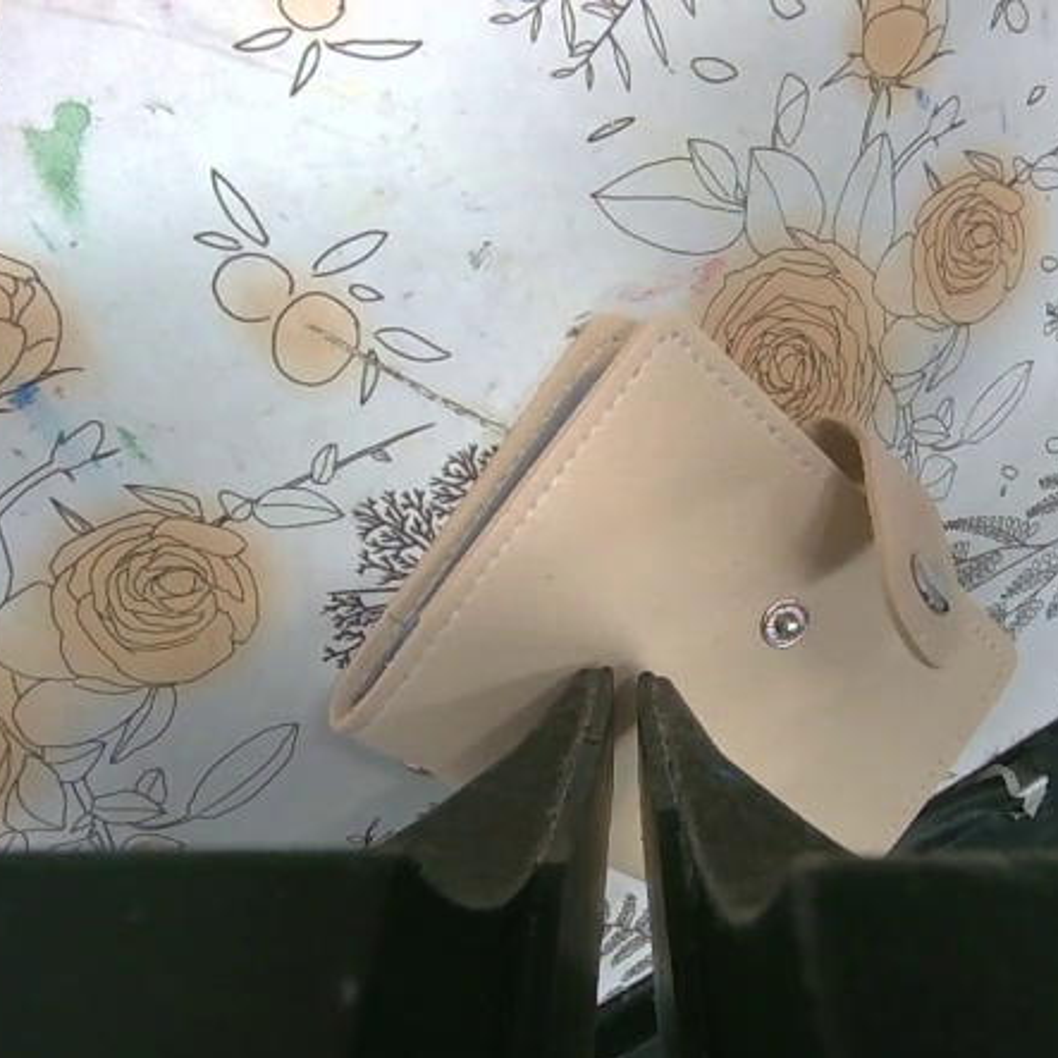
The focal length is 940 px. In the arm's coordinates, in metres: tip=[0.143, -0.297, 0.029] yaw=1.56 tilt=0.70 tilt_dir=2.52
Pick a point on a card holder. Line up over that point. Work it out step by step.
Card holder: at (655, 524)
Going straight down, the gripper lands at: (618, 691)
Error right in the picture ≈ 0.006 m
Error up in the picture ≈ 0.027 m
Picture right, in the arm's axes = (cos(yaw), sin(yaw)) = (cos(1.56), sin(1.56)) = (0.011, 1.000)
Picture up, in the arm's axes = (-sin(yaw), cos(yaw)) = (-1.000, 0.011)
Move = error right × picture right + error up × picture up = 0.006 × (0.011, 1.000) + 0.027 × (-1.000, 0.011) = (-0.027, 0.006) m
New position = tip + move = (0.143, -0.297) + (-0.027, 0.006) = (0.116, -0.291) m
Length of the move = √((-0.027)² + 0.006²) = 0.028 m
Already lined up (within 0.02 m)? 0.028 ≥ 0.02, so no
